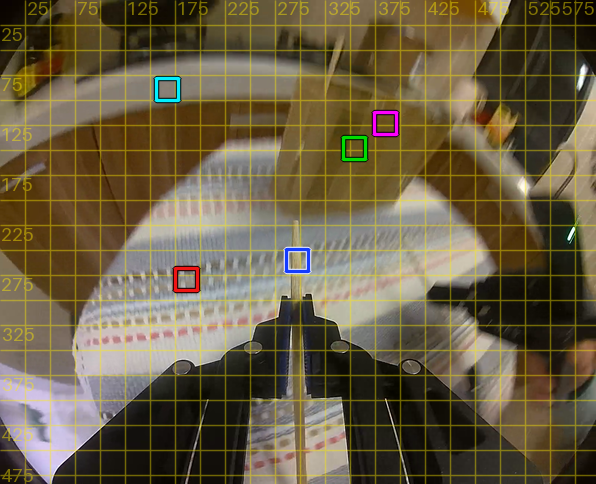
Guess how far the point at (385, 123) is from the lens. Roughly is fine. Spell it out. fifteen centimetres
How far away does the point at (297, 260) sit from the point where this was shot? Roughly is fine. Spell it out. fourteen centimetres
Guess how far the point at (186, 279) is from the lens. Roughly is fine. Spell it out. seventeen centimetres
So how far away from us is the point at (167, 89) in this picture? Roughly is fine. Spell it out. twenty-one centimetres
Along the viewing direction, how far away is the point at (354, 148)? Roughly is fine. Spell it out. seventeen centimetres
